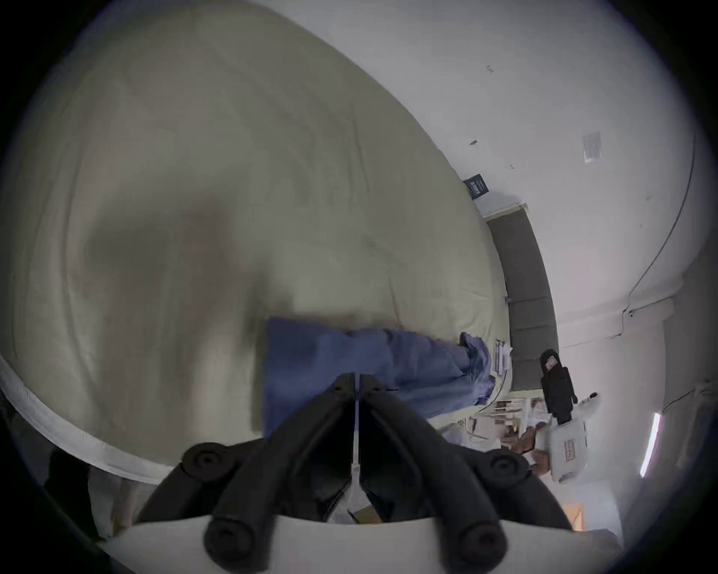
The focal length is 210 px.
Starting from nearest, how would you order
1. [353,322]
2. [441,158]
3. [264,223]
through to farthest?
[264,223] → [353,322] → [441,158]

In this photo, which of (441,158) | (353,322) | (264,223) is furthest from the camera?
(441,158)

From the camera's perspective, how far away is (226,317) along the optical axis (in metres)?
0.141

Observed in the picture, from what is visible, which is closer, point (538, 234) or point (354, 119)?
point (354, 119)

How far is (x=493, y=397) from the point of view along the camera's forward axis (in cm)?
69.4

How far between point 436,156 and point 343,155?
2.200 feet

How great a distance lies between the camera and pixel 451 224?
23.12 inches

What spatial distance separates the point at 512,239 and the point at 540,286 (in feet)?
1.171

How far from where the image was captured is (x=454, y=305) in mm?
460

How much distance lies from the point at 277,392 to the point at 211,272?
10.6 centimetres

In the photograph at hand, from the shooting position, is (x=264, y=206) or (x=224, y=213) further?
(x=264, y=206)

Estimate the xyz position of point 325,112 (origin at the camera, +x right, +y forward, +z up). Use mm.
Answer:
(-57, 275, 297)

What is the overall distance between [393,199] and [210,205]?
294mm

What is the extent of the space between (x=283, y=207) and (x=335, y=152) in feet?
0.472

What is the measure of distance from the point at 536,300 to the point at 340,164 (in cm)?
120.0

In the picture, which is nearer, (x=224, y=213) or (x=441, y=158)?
(x=224, y=213)

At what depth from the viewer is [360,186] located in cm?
29.2

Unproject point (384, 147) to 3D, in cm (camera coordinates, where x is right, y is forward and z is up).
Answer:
(5.3, 38.7, 30.0)

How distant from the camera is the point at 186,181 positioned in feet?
0.415

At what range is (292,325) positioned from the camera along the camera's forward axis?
0.166 m

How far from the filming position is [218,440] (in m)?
0.110

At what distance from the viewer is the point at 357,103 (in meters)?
0.367

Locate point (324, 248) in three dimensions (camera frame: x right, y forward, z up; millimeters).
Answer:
(-37, 223, 42)
